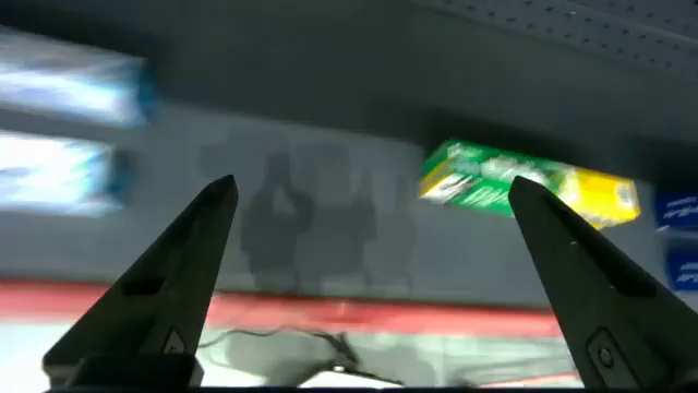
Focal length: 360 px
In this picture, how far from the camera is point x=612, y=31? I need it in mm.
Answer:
405 millimeters
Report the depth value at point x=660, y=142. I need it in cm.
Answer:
40.7 centimeters
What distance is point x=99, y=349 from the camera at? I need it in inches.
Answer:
2.6 inches
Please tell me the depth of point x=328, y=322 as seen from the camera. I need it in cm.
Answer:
27.0 centimeters
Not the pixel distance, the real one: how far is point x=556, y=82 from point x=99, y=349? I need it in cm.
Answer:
45.8 centimeters
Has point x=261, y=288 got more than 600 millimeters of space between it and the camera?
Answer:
No
